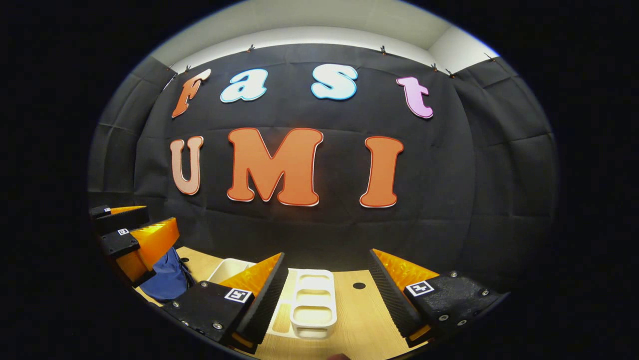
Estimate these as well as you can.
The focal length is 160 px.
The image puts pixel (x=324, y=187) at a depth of 563 mm.
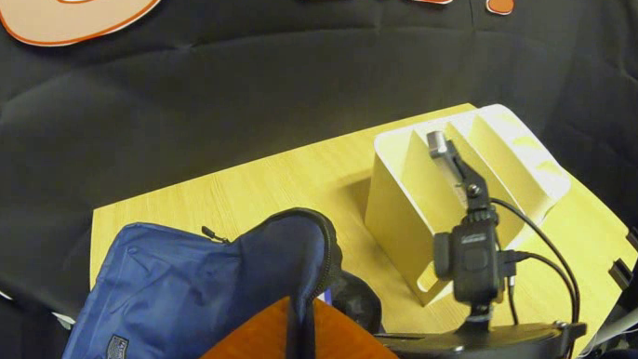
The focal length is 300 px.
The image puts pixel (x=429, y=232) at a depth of 355 mm.
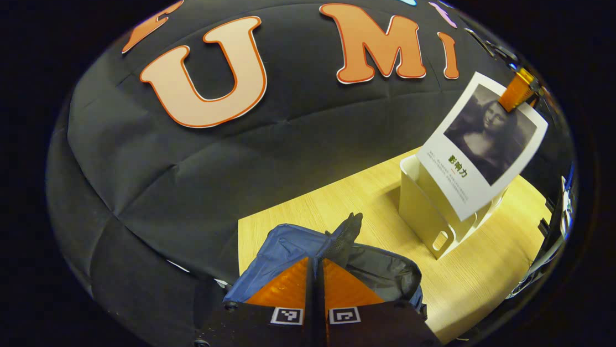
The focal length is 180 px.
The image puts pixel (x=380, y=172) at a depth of 645 mm.
